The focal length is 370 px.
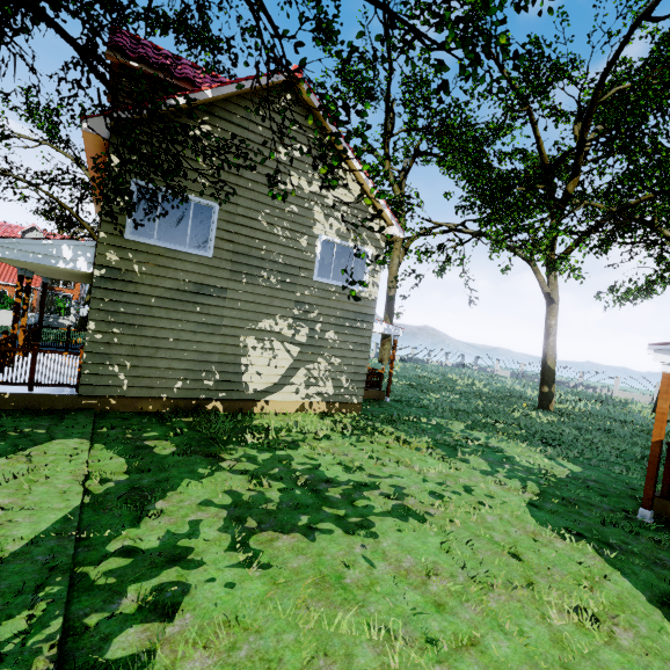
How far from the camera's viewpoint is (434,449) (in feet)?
30.5

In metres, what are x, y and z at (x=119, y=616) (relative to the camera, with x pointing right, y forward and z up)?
(-1.78, 3.04, -2.33)

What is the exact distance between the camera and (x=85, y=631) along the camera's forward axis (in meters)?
2.85

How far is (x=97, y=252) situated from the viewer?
8.47 metres

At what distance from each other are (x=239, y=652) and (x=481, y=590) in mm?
2639

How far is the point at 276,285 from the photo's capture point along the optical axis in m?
10.7

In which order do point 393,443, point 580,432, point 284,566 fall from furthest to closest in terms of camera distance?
point 580,432 → point 393,443 → point 284,566

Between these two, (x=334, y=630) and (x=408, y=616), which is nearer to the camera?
(x=334, y=630)

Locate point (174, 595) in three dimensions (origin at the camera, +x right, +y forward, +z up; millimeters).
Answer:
(-1466, 3350, -2379)

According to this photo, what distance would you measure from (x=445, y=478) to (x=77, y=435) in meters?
7.12

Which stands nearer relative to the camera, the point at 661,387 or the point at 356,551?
the point at 356,551

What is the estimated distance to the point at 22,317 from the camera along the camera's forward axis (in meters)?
11.4

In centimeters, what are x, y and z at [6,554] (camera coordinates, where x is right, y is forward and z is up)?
(-315, 354, -211)

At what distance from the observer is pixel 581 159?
1891cm

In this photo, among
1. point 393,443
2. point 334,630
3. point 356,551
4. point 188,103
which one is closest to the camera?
point 334,630

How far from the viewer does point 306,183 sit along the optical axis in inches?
432

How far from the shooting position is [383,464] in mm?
7599

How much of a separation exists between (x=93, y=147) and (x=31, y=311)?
36395mm

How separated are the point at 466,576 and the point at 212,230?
9.10 m

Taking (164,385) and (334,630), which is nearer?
(334,630)

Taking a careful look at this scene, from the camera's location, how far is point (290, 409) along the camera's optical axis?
1125cm

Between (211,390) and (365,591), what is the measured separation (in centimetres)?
733

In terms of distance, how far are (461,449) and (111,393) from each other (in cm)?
887
